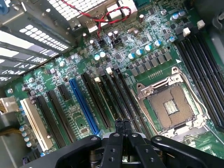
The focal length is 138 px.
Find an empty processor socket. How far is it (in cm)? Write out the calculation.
Pixel: (171, 105)
Opposite edges: (162, 89), (179, 124)
Apparent span = √((179 − 162)² + (124 − 89)²) = 39 px
Real span ≈ 5.7 cm
Distance = focal length × real span ÷ apparent span = 138 × 5.7 ÷ 39 = 20.2 cm
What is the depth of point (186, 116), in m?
0.20
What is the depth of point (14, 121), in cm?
22.2
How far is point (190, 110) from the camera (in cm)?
19.7
